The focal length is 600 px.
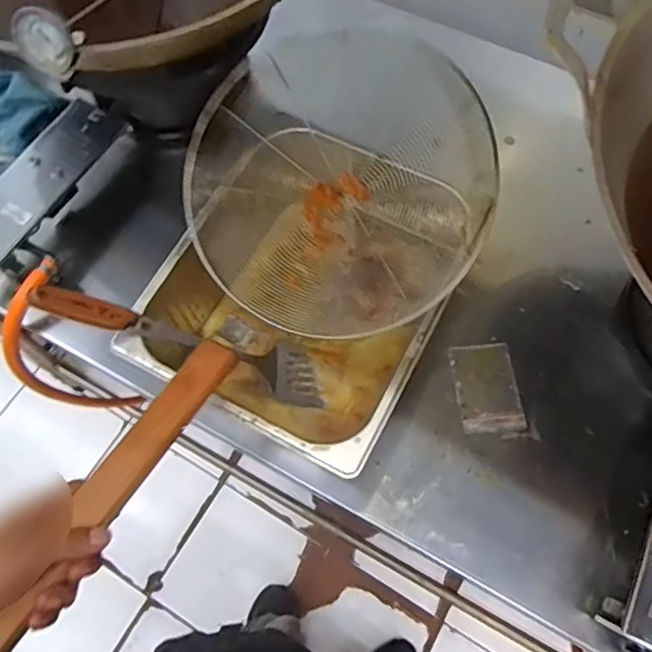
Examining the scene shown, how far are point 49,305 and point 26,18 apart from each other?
0.763 feet

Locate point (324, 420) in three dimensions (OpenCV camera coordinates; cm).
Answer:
(-0.1, 10.3, 65.3)

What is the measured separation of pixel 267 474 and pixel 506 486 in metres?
0.939

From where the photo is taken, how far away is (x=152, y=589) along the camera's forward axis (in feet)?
4.652

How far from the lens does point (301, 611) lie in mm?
1387

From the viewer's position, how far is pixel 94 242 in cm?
84.4

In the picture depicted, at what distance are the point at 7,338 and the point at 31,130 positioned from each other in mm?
284

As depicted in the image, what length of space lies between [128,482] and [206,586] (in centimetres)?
111.3

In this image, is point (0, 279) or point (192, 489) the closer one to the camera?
point (0, 279)

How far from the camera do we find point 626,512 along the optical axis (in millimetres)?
650

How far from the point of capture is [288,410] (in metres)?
0.659

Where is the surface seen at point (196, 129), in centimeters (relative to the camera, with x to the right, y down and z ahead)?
(-12.2, -18.5, 56.9)

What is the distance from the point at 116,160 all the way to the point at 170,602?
1.068 m

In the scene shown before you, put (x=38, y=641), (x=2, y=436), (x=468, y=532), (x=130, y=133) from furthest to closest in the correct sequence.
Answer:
(x=2, y=436) → (x=38, y=641) → (x=130, y=133) → (x=468, y=532)

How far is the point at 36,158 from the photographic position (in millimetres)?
747

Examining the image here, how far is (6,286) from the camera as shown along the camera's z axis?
0.745m

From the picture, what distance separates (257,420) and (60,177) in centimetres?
41.9

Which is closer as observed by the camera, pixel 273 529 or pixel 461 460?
pixel 461 460

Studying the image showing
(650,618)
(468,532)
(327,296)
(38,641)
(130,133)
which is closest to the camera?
(650,618)

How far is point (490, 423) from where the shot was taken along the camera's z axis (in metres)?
0.679

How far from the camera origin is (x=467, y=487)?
0.655 m

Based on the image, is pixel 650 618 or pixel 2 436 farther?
pixel 2 436

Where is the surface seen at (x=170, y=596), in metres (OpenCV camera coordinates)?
(-0.365, 0.636, 1.418)
